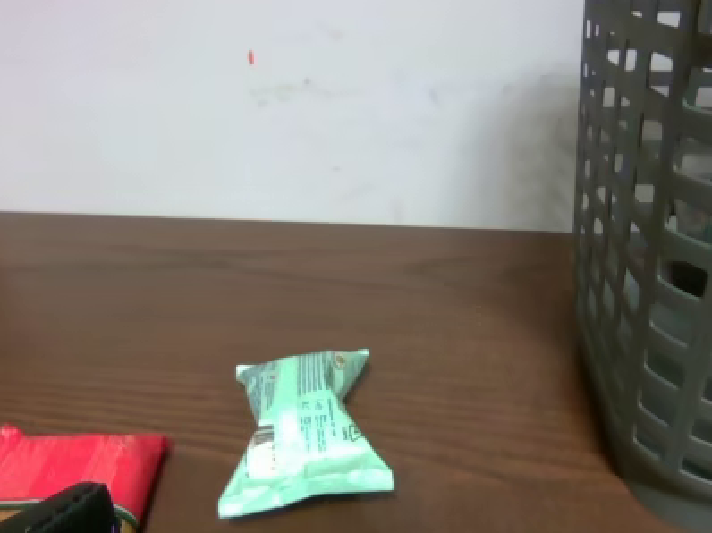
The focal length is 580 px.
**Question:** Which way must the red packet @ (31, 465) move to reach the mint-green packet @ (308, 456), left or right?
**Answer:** Right.

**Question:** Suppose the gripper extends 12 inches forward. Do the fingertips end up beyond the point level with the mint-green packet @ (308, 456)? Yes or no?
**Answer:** Yes.

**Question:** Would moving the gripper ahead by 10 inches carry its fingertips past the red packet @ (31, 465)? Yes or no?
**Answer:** Yes.

